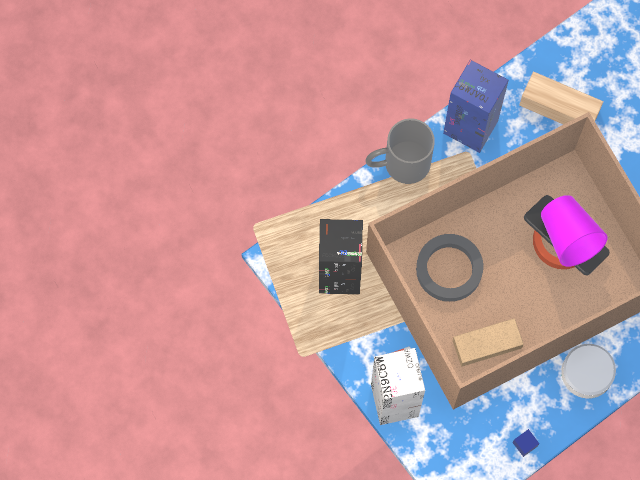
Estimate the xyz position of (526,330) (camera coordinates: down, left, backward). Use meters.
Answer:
(0.148, -0.338, -3.247)

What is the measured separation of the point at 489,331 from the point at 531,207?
23.4 cm

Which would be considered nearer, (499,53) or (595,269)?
(595,269)

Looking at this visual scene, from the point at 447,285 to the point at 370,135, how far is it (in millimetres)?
992

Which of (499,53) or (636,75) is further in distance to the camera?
(499,53)

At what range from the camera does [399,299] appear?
3.19 meters

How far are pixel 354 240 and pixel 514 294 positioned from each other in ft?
1.10

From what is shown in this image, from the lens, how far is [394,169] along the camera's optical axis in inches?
128.88

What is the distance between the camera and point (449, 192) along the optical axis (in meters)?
3.17

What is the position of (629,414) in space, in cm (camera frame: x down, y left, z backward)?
(35.6, -63.1, -404.4)

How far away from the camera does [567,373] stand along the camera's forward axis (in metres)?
3.20

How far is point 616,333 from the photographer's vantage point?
10.663 ft

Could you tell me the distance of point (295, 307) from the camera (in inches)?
128.39

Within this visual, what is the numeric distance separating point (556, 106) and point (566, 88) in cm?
3.6

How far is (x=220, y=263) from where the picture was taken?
4.13 m

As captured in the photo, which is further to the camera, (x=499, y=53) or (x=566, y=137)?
(x=499, y=53)

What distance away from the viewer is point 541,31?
4.27 meters
